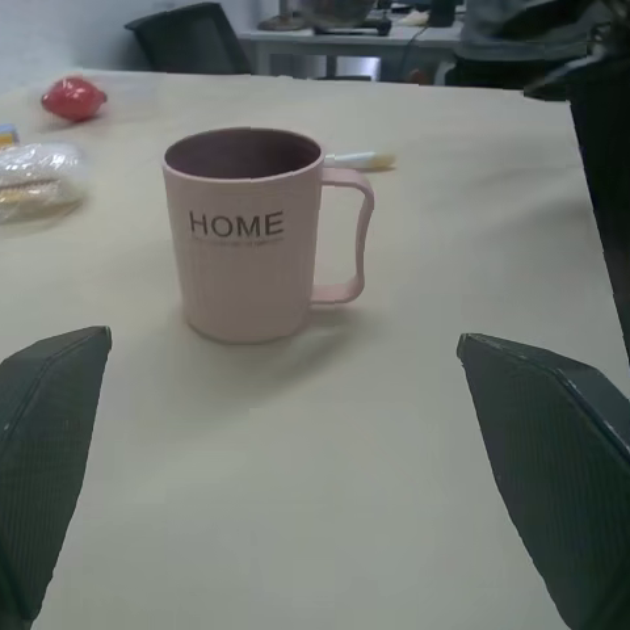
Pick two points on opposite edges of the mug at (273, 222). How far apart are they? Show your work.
True span ≈ 10.9 cm
Edge pixels: (261, 129), (289, 333)
Span in the image = √((289 − 261)² + (333 − 129)²) = 206 px
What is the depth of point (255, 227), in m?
0.234
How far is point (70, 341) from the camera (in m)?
0.085
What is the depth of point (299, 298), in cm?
27.3
